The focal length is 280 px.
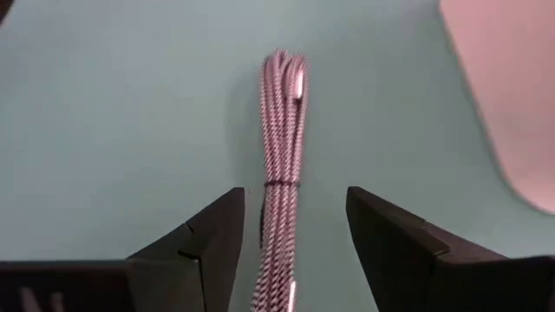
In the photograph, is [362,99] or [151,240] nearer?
[151,240]

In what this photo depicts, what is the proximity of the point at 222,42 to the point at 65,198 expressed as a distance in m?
0.130

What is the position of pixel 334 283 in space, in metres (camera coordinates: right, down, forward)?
(0.026, 0.057, 0.124)

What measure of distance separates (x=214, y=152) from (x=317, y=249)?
72 mm

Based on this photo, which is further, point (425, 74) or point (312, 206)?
point (425, 74)

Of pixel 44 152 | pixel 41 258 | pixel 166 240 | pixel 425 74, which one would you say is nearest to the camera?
pixel 166 240

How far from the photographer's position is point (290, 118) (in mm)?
150

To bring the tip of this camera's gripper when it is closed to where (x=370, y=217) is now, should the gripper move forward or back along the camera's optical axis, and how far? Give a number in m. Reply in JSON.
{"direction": "back", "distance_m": 0.021}

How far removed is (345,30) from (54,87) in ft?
0.635

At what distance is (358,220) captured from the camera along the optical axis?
97 millimetres

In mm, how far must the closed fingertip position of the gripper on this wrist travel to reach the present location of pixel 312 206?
33

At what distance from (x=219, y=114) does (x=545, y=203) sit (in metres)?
0.178

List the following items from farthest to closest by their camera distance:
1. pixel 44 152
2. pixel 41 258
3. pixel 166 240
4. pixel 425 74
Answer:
pixel 425 74 → pixel 44 152 → pixel 41 258 → pixel 166 240

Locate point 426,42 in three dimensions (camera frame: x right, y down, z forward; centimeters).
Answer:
(10.7, -7.9, 20.0)

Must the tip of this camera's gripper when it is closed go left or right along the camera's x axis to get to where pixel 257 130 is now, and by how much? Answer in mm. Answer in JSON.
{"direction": "left", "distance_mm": 21}

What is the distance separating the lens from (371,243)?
3.48 inches

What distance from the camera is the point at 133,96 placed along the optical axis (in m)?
0.167

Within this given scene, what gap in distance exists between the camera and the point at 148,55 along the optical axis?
0.184 metres

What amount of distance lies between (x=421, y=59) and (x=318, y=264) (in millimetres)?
155

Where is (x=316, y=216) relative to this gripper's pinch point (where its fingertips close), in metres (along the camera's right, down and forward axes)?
(0.009, 0.012, 0.029)

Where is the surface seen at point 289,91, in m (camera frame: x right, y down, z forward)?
(0.008, -0.035, 0.157)

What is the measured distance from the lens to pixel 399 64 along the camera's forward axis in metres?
0.190

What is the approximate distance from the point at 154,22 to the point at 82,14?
0.053 meters

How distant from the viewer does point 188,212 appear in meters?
0.136

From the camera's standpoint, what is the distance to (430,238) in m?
0.068

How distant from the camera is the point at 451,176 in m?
0.151
